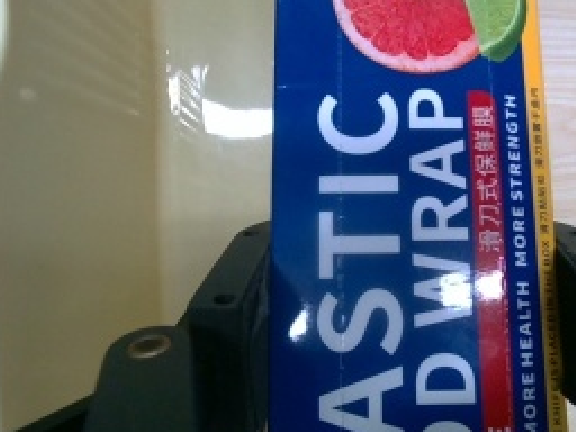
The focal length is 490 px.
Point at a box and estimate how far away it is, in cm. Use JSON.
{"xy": [417, 403], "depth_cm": 8.2}
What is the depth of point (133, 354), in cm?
6.6
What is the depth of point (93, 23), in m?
0.193
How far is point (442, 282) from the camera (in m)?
0.086
